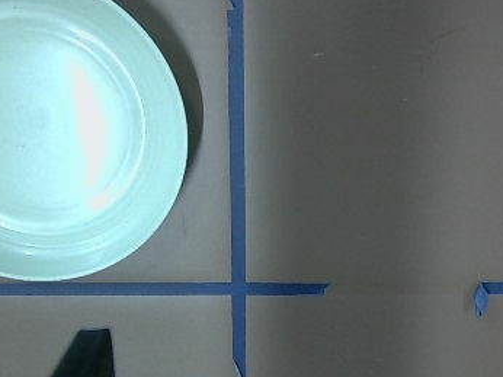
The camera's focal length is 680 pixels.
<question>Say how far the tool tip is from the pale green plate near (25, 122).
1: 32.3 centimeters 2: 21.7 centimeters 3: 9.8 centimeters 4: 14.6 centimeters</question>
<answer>1</answer>
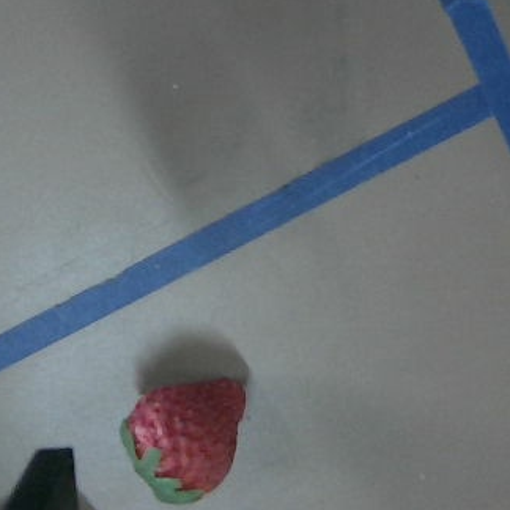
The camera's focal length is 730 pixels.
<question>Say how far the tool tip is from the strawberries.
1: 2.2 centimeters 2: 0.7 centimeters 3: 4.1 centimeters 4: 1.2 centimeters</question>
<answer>3</answer>
